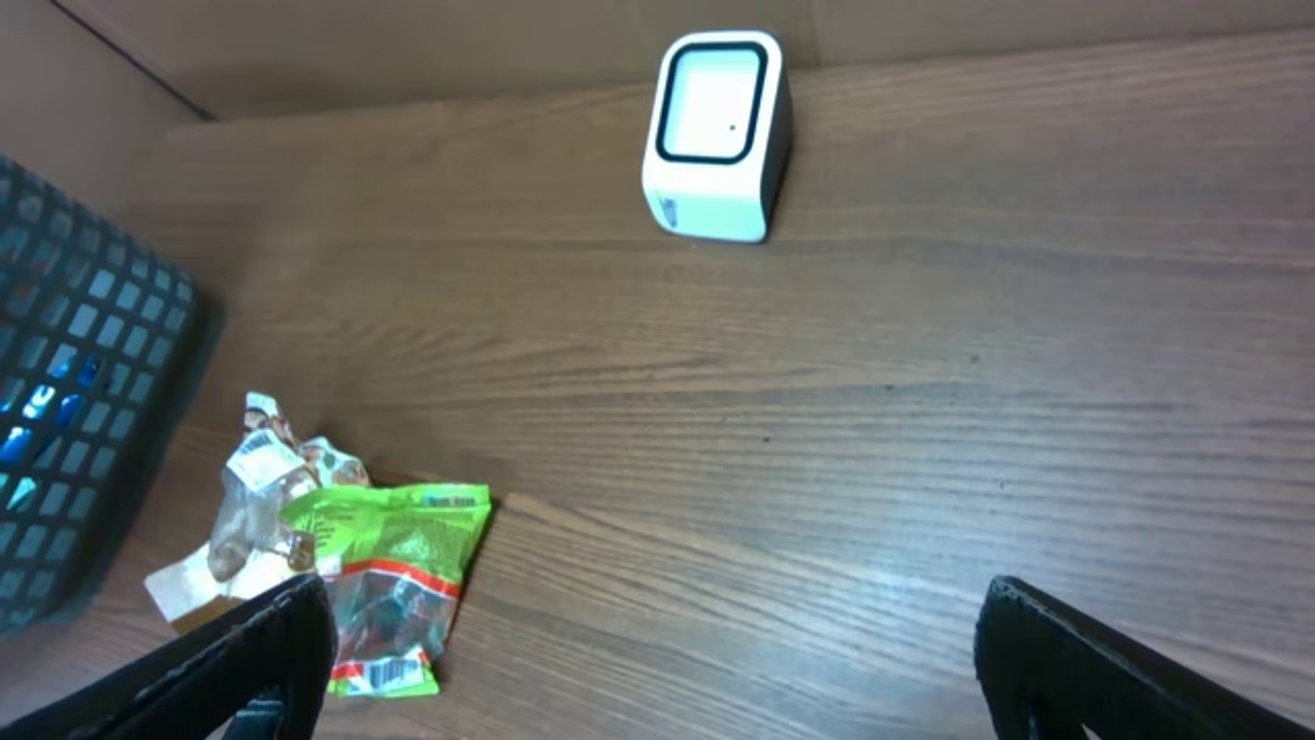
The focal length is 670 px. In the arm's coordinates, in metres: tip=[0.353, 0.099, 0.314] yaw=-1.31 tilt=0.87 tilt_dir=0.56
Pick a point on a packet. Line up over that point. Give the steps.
Packet: pixel (395, 533)
Where the gripper would land: (844, 633)
Gap right in the picture ≈ -0.297 m
Gap up in the picture ≈ 0.065 m
Picture right, in the arm's axes = (cos(yaw), sin(yaw)) = (cos(-1.31), sin(-1.31)) = (0.258, -0.966)
Picture up, in the arm's axes = (-sin(yaw), cos(yaw)) = (0.966, 0.258)
Move = gap right × picture right + gap up × picture up = -0.297 × (0.258, -0.966) + 0.065 × (0.966, 0.258) = (-0.014, 0.304) m
Target = tip + move = (0.353, 0.099) + (-0.014, 0.304) = (0.339, 0.403) m
Distance to move = √((-0.014)² + 0.304²) = 0.304 m
Lined up already (within 0.02 m)? 0.304 ≥ 0.02, so no
